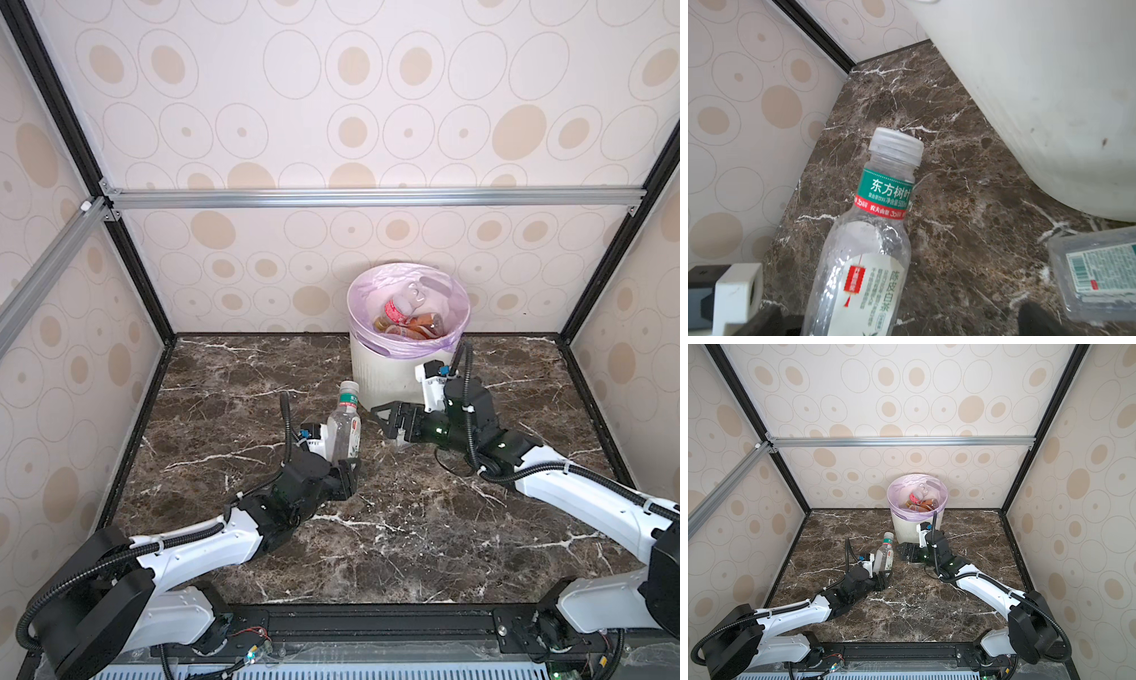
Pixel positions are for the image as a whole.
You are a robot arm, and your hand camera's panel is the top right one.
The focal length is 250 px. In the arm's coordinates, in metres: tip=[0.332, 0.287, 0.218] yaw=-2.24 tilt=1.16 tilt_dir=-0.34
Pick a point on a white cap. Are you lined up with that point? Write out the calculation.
White cap: pixel (896, 144)
Where the gripper would land if lowered vertically: (1028, 334)
Gap right in the picture ≈ -0.016 m
Gap up in the picture ≈ 0.103 m
Picture right, in the arm's axes = (cos(yaw), sin(yaw)) = (cos(-2.24), sin(-2.24)) = (-0.620, -0.784)
Picture up, in the arm's axes = (-sin(yaw), cos(yaw)) = (0.784, -0.620)
Move = gap right × picture right + gap up × picture up = -0.016 × (-0.620, -0.784) + 0.103 × (0.784, -0.620) = (0.091, -0.051) m
New position = tip + move = (0.332, 0.287) + (0.091, -0.051) = (0.423, 0.236) m
Distance to move = √(0.091² + (-0.051)²) = 0.104 m
Lined up (within 0.02 m)? 0.104 ≥ 0.02, so no
